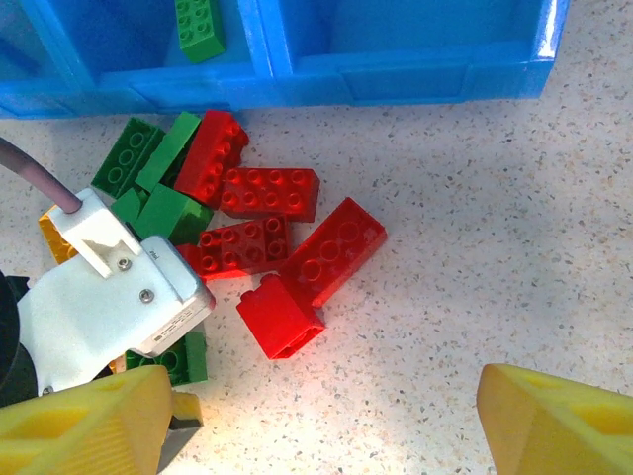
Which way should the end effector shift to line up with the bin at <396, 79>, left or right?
Easy: right.

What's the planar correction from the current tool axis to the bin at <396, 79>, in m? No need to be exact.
It's 0.04 meters right and 0.06 meters up.

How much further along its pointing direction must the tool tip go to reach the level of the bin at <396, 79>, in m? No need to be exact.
About 0.18 meters along the axis.

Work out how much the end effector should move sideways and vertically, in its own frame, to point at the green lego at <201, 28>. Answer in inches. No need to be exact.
Go 4 inches left and 4 inches up.

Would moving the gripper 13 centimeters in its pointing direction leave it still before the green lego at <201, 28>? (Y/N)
Y.

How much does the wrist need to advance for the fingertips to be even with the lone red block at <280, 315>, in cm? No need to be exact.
Roughly 11 centimeters ahead of the tips.

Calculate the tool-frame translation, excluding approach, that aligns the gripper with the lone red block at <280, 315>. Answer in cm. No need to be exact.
Move 2 centimeters left and 6 centimeters down.

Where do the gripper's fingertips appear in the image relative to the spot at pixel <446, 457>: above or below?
In the image, the gripper's fingertips are above the spot at pixel <446, 457>.

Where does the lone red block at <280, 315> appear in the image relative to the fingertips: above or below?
The lone red block at <280, 315> appears above the fingertips in the image.

